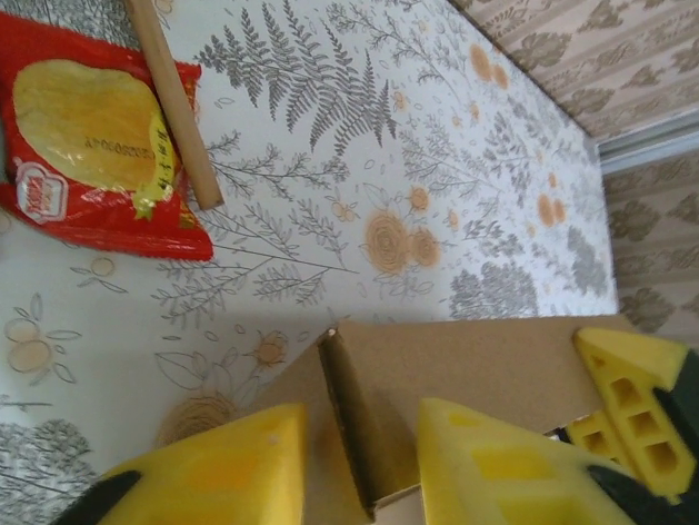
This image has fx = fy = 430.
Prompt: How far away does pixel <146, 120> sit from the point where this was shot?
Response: Depth: 0.185 meters.

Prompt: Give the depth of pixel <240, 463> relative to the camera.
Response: Maybe 0.072 meters.

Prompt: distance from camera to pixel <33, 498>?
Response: 0.157 meters, roughly.

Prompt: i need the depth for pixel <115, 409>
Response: It's roughly 0.178 meters from the lens.

